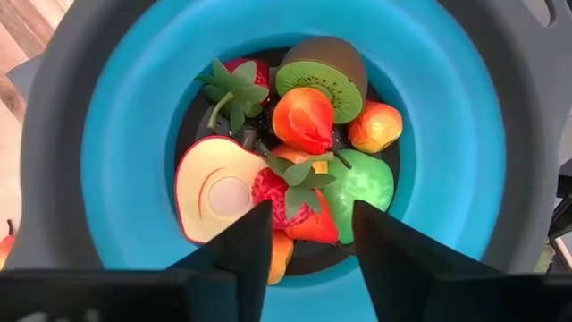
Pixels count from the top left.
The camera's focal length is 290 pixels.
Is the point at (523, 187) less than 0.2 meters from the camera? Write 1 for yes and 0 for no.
1
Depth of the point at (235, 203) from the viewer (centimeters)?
Roughly 15.2 centimeters.
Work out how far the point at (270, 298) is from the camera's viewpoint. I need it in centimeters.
15.4 centimeters, roughly.
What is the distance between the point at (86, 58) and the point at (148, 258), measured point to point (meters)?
Estimated: 0.085 meters.
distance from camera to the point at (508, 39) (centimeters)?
Estimated at 12.0 centimeters.
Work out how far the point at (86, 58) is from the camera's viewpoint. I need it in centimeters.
Somewhere near 10.1 centimeters.
